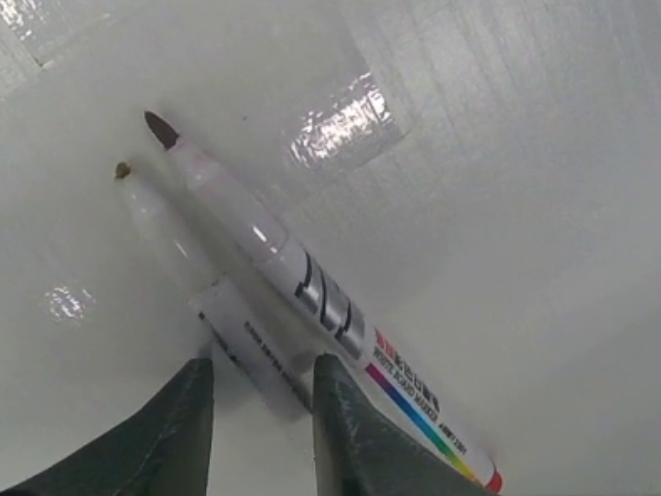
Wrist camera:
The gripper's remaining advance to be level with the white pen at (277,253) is 0.9 centimetres.
